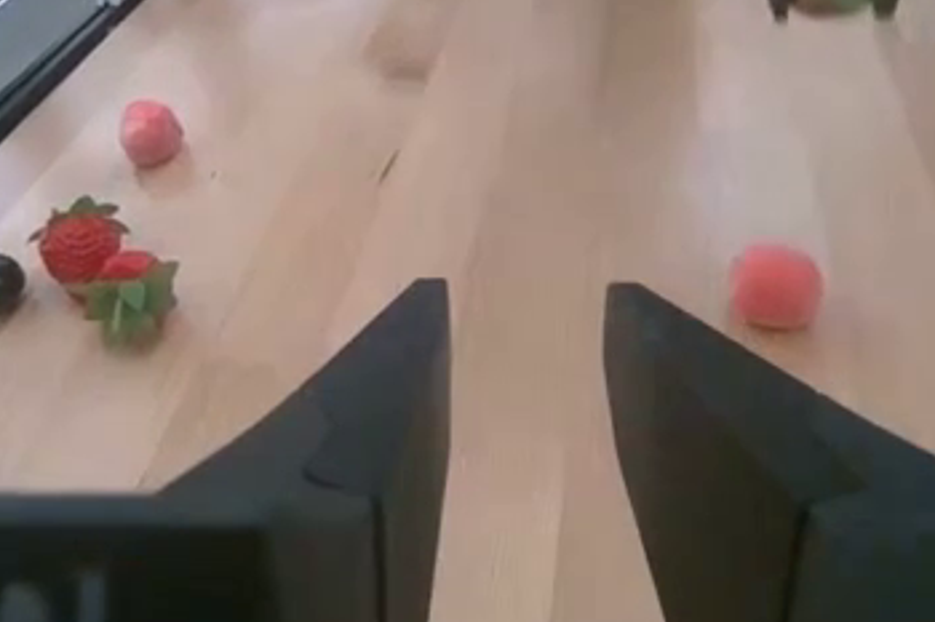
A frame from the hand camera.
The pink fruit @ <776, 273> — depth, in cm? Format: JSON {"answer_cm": 30.4}
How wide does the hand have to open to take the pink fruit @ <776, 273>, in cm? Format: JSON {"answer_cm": 3.0}
